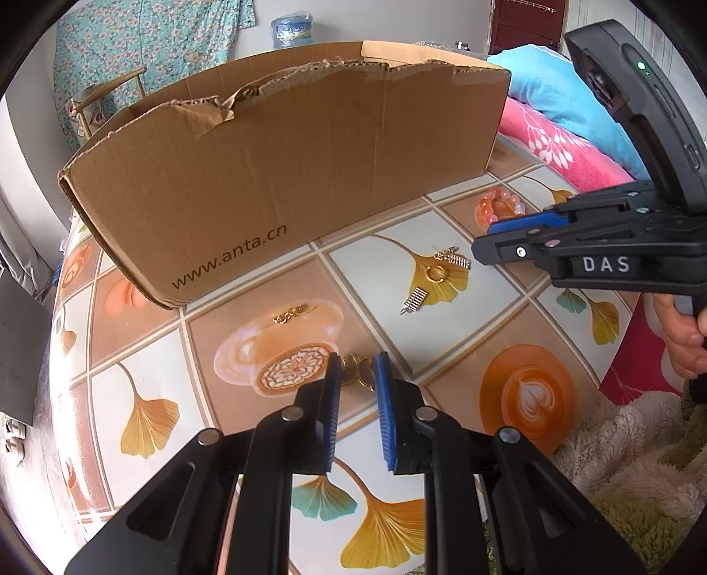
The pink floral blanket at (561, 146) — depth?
270 mm
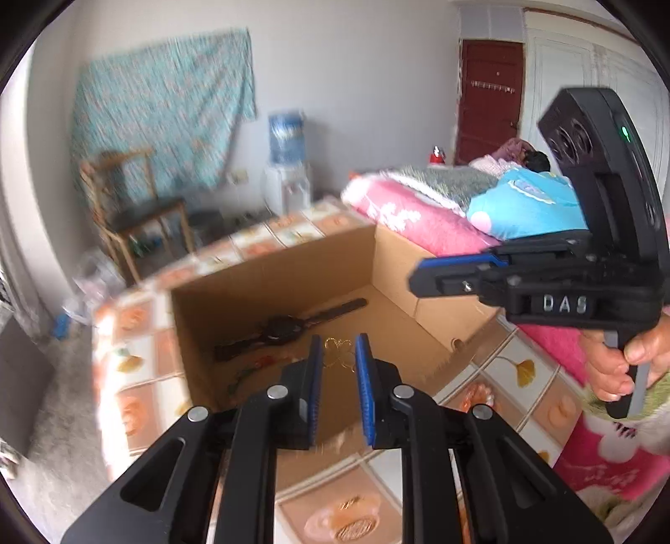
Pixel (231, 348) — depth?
310 mm
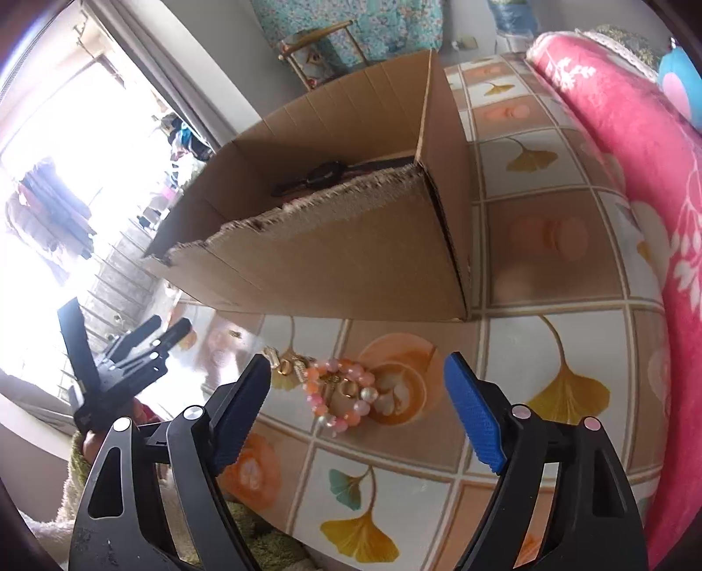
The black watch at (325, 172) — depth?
297 mm
